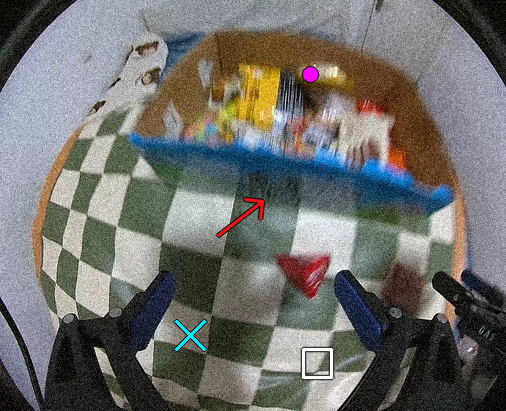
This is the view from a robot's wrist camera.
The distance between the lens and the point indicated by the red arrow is 0.25 m.
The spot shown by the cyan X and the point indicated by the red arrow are 0.20 m apart.
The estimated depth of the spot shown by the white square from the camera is 0.19 m.
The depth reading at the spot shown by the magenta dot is 0.22 m.
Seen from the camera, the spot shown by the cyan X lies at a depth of 0.21 m.
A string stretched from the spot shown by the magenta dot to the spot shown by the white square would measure 0.40 m.
